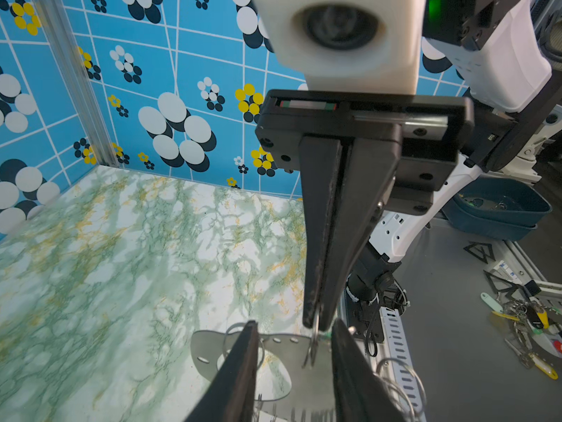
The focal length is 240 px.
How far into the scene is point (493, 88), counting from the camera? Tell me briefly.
The depth of point (493, 88) is 23.9 centimetres.
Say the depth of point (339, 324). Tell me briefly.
Relative to the camera, point (339, 324) sits at a depth of 8.9 centimetres.
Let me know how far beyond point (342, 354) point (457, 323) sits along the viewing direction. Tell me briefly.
In this image, point (457, 323) is behind point (342, 354) by roughly 42.8 centimetres.
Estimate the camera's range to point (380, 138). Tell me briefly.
From the viewpoint of this photo, point (380, 138) is 9.6 centimetres away.
